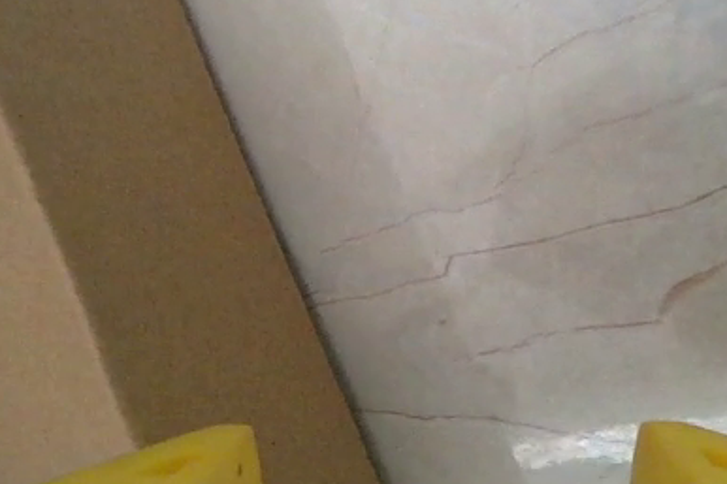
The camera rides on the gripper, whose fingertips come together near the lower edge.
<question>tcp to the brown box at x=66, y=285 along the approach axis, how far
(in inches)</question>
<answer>0.6</answer>
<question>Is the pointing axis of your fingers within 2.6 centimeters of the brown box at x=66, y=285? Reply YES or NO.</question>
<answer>NO</answer>
